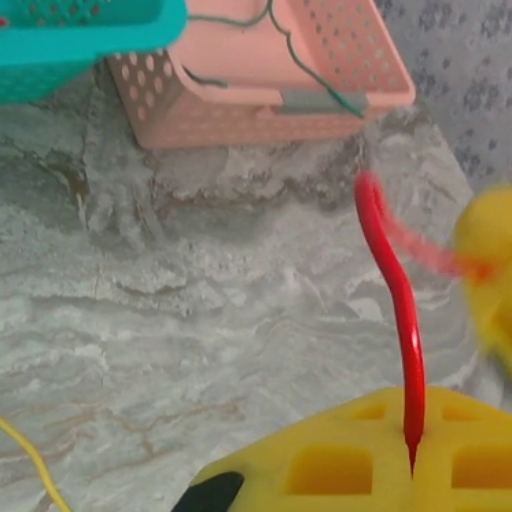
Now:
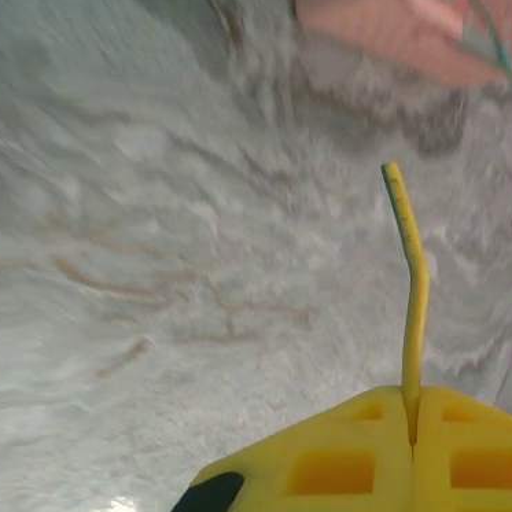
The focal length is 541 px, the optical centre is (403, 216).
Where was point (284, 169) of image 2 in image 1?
[169, 283]
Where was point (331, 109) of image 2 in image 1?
[206, 210]
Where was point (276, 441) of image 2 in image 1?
on the gripper
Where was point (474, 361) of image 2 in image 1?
[459, 384]
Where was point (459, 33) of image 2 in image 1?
[277, 102]
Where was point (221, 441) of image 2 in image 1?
out of view
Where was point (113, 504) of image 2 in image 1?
out of view
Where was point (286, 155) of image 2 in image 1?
[166, 270]
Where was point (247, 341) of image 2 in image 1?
[172, 452]
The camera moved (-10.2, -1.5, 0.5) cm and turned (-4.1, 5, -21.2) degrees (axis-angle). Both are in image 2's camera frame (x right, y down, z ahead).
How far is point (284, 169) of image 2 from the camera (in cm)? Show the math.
In image 1: (169, 283)
Lens distortion: small
Corrected for the turn = (169, 283) rotated by (4.1, -5, 21.2) degrees = (110, 145)
Disparity in x = 110 - 284 = -174 px
Pixels from centre = 110 - 403 = -293 px
Depth = (focal length * move right - pixels from centre * move ahead) / disparity = (541 * (-10.2) - (-293) * 0.5) / (-174) = (-5518.2 - (-146.5)) / (-174) = -5371.7 / (-174) = 30.9 cm
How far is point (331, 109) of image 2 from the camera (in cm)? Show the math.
In image 1: (206, 210)
Lens distortion: small
Corrected for the turn = (206, 210) rotated by (4.1, -5, 21.2) degrees = (173, 88)
Disparity in x = 173 - 331 = -158 px
Pixels from centre = 173 - 403 = -230 px
Depth = (focal length * move right - pixels from centre * move ahead) / disparity = (541 * (-10.2) - (-230) * 0.5) / (-158) = (-5518.2 - (-115)) / (-158) = -5403.2 / (-158) = 34.2 cm
